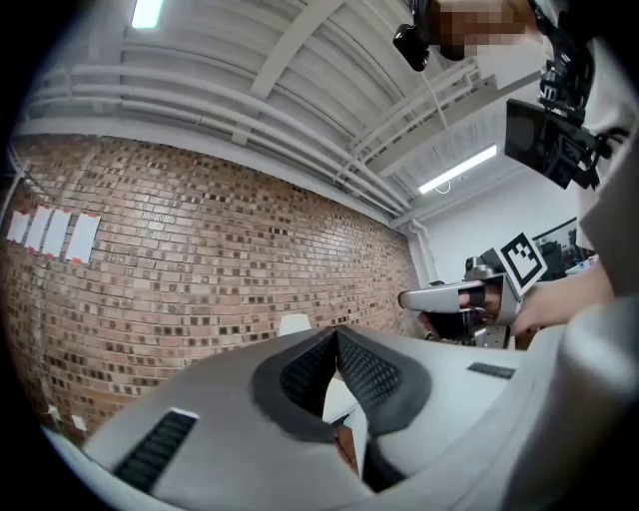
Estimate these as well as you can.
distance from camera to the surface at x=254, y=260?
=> 97.1 centimeters
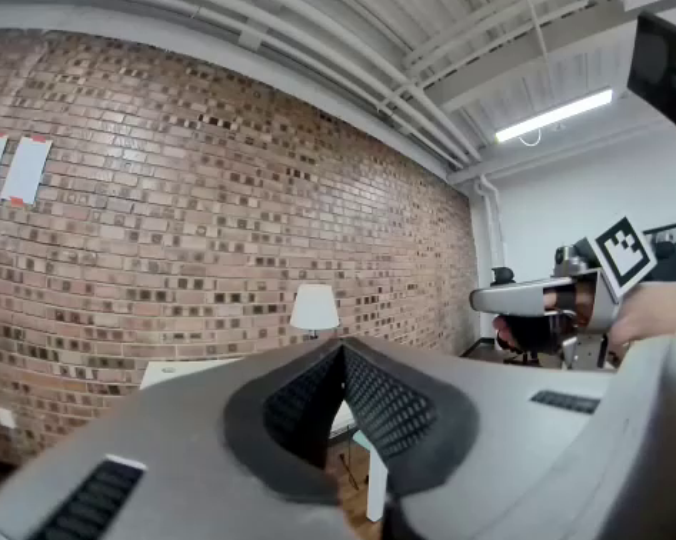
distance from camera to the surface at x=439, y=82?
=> 141.7 centimeters
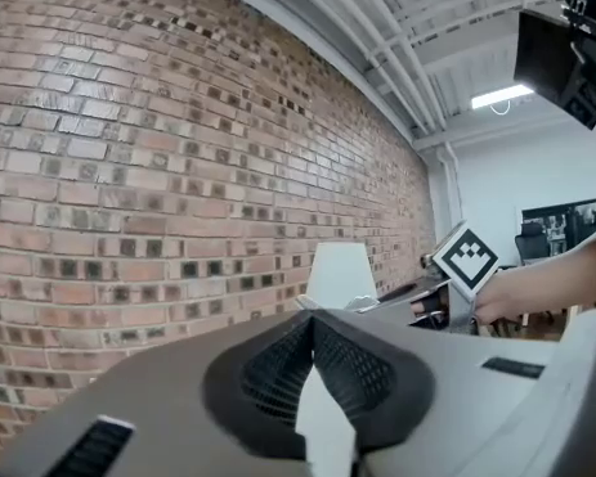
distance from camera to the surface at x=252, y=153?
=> 64.3 centimeters
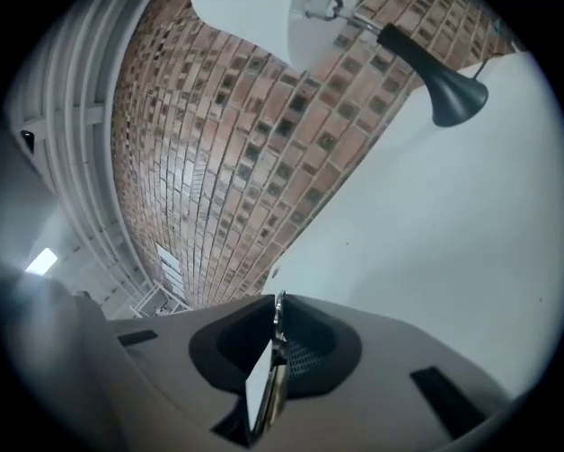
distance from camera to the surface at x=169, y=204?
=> 60.4 centimeters
